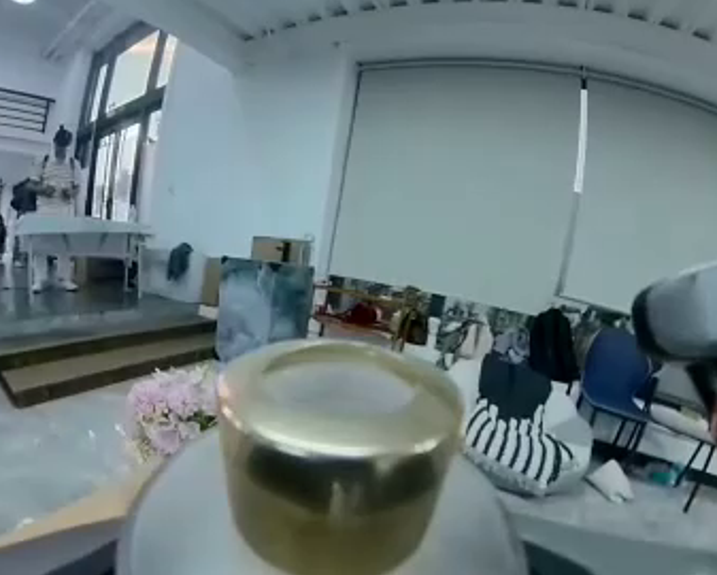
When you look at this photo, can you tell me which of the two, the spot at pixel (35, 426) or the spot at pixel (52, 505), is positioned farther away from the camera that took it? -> the spot at pixel (35, 426)
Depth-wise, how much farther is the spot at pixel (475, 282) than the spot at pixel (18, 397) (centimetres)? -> 126.3 cm
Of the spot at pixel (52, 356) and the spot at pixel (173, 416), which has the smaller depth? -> the spot at pixel (173, 416)
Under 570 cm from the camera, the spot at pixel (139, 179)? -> yes
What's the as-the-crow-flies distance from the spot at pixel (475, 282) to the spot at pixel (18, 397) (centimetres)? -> 277.5 cm
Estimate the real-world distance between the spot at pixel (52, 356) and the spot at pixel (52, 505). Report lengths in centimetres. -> 117.1 cm
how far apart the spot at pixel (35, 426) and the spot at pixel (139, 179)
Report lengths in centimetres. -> 396.6 cm
